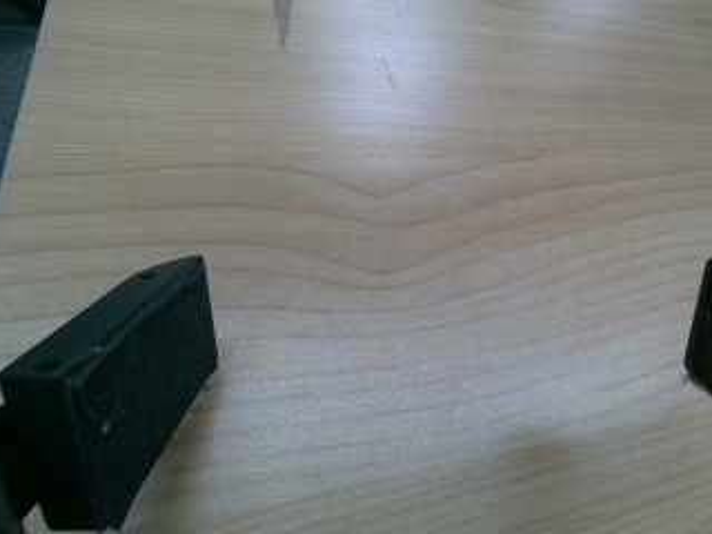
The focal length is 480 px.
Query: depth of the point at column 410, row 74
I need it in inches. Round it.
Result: 7 inches
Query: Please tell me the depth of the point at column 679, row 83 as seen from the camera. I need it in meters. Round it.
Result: 0.19 meters
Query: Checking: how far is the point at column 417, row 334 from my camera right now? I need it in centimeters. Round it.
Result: 12 centimeters
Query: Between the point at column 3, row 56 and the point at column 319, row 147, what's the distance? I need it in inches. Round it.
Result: 52 inches
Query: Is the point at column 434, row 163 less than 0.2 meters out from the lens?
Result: yes
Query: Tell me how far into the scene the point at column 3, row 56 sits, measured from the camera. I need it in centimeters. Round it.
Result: 114 centimeters
